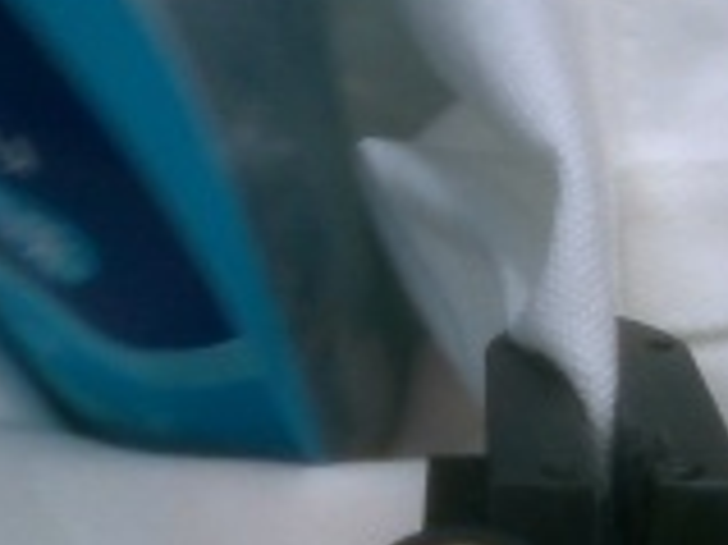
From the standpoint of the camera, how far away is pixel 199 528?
0.636 ft

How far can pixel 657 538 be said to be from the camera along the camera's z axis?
2.92 inches

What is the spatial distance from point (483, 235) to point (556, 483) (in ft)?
0.19

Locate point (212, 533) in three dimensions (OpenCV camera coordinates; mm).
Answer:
(-28, 50, 193)

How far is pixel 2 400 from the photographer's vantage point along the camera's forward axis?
220 millimetres

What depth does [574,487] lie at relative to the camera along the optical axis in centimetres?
7.7

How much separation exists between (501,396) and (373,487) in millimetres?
103

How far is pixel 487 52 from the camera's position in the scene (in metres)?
0.12

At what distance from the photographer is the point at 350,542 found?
186mm

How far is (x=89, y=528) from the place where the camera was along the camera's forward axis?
0.20 m

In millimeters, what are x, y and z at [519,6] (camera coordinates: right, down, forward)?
(18, -31, 116)

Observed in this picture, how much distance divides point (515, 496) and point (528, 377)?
0.064 feet

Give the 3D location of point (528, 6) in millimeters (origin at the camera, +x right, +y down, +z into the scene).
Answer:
(20, -31, 117)

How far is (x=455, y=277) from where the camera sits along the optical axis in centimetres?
14.3

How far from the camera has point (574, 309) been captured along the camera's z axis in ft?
0.31
